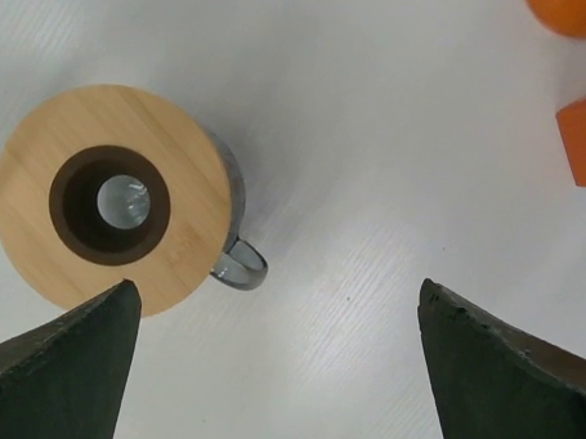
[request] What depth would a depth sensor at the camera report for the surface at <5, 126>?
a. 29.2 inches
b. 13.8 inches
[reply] b
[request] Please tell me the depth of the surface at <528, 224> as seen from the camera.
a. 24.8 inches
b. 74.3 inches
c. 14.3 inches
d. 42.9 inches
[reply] c
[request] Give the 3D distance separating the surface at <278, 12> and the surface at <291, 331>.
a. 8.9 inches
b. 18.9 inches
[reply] a
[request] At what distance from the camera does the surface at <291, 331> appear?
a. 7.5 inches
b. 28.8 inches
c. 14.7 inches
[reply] c
